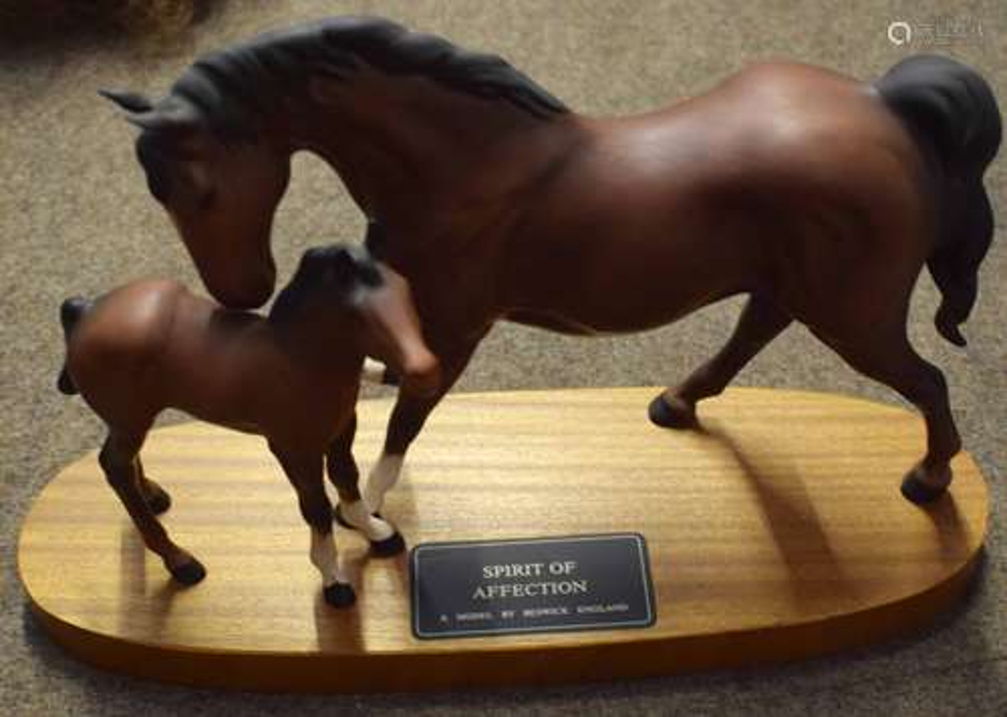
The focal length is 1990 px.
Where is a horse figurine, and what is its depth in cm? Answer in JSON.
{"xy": [595, 200], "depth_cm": 55.6}
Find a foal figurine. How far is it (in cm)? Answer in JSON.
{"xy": [248, 387], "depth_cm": 55.1}
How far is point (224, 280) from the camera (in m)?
0.544
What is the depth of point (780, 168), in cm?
55.2
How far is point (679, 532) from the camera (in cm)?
65.0
